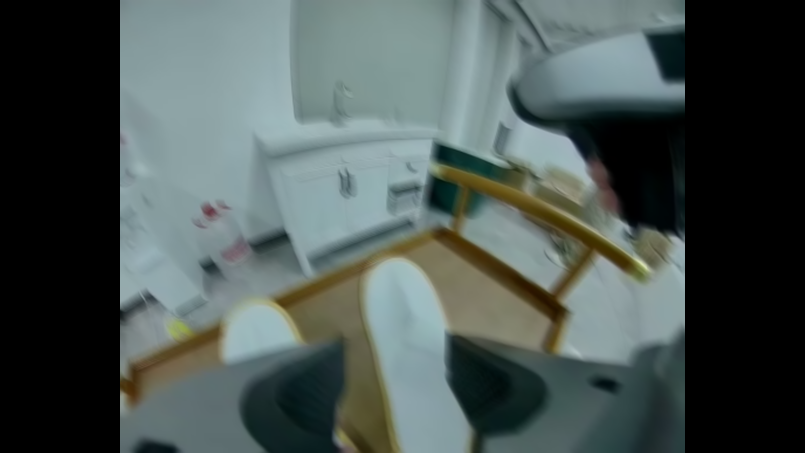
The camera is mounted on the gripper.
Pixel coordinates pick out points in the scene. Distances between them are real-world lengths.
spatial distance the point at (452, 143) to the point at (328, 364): 7.5 feet
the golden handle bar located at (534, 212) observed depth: 0.8 feet
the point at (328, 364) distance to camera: 0.2 feet
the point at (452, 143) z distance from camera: 6.6 feet
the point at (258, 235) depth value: 3.5 feet
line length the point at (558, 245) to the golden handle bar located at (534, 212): 7.0 feet
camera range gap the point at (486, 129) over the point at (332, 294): 7.4 feet
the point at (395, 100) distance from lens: 4.6 feet
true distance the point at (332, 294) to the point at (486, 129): 10.2 feet
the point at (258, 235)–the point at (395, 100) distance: 5.1 feet
